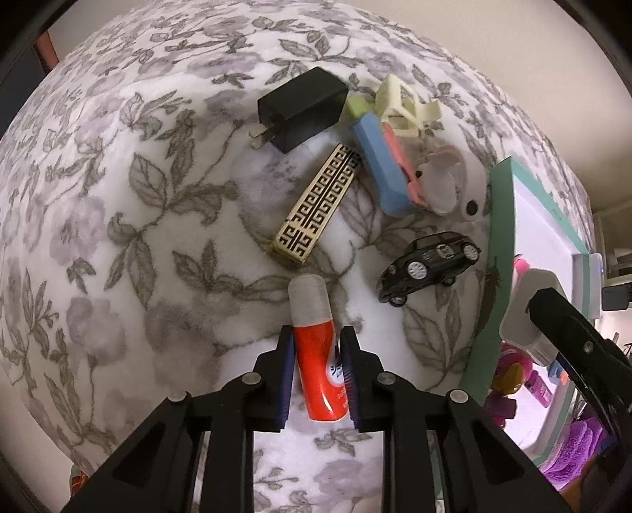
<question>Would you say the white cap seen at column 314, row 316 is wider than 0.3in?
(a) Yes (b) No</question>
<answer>(a) Yes</answer>
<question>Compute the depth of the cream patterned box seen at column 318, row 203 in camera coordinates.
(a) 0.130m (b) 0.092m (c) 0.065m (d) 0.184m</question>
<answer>(a) 0.130m</answer>
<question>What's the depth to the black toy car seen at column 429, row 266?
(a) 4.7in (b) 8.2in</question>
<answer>(a) 4.7in</answer>
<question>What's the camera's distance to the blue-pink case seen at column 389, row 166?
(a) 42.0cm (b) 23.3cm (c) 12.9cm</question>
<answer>(c) 12.9cm</answer>
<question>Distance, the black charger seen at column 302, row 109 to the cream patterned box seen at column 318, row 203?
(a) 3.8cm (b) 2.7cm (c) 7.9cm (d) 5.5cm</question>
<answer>(d) 5.5cm</answer>
